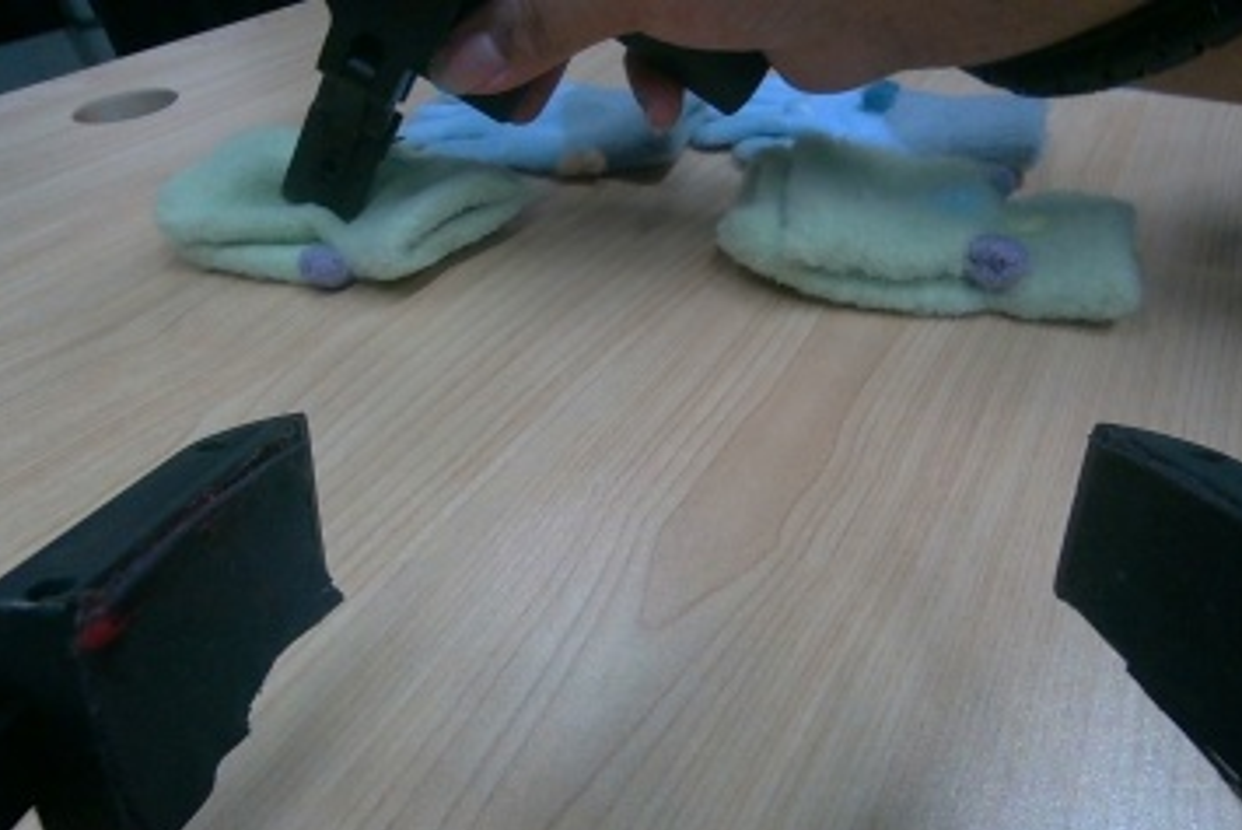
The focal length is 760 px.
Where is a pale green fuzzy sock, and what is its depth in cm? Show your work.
Position in the image: (446, 201)
Edge pixels: (164, 183), (477, 241)
Size in the image = sqrt((477 - 164)**2 + (241 - 183)**2) = 318 px
True size ~ 10.8 cm
Depth = focal length * true size / size in the image = 760 * 10.8 / 318 = 25.8 cm
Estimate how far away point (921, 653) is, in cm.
13.9
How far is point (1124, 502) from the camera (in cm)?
7.8
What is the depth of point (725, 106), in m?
0.226
